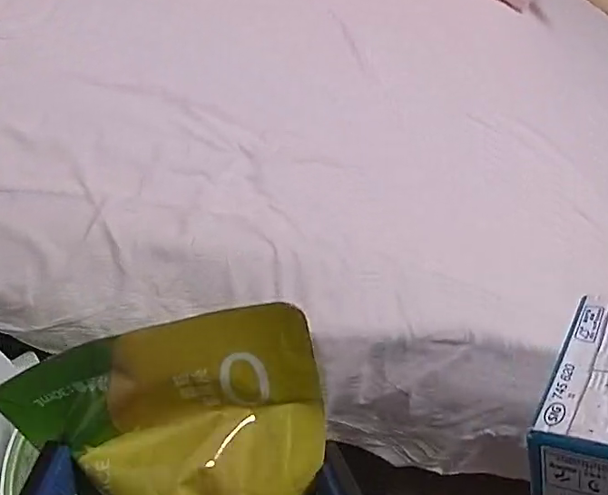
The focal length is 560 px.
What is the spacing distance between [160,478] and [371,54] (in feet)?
2.60

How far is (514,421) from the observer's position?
2.198ft

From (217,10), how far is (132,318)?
1.550 ft

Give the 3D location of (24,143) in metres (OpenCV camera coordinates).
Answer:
(-0.284, -0.117, 0.526)

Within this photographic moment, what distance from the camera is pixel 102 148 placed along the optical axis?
555 millimetres

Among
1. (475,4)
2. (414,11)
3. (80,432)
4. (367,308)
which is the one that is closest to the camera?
(80,432)

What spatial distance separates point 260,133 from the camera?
64.1cm

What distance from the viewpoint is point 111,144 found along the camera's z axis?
562mm

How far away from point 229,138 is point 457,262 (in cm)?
29.7

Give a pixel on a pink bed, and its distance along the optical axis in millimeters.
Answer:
[244, 100], 661 millimeters

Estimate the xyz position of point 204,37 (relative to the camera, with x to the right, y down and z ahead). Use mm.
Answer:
(-120, -281, 700)

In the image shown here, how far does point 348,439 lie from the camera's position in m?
0.70

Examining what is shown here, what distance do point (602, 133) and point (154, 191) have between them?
89.3 cm

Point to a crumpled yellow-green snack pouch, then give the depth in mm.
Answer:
[199, 463], 96 mm

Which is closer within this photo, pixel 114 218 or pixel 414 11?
pixel 114 218

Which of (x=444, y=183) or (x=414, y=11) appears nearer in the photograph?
(x=444, y=183)

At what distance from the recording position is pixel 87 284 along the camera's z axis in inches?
19.51

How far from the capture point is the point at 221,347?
0.341ft

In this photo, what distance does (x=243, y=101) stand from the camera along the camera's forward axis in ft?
2.17
